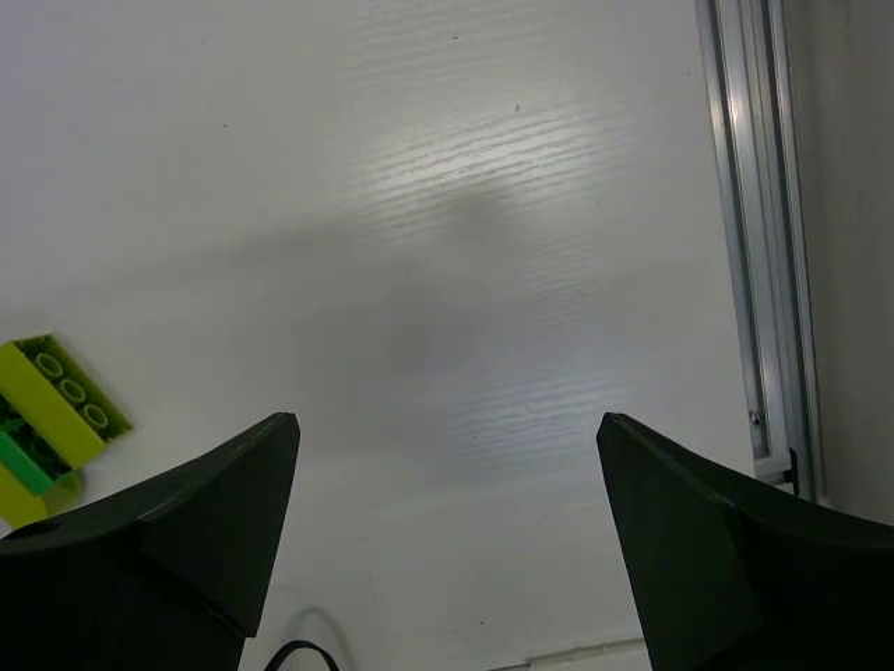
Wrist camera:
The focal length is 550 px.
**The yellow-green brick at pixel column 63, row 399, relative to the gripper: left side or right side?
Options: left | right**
left

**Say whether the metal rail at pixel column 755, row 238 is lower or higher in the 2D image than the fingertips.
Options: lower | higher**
higher

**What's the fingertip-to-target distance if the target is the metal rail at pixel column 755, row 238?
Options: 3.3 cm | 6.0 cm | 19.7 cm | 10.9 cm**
19.7 cm

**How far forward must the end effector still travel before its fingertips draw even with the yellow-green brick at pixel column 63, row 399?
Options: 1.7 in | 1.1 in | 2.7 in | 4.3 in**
2.7 in

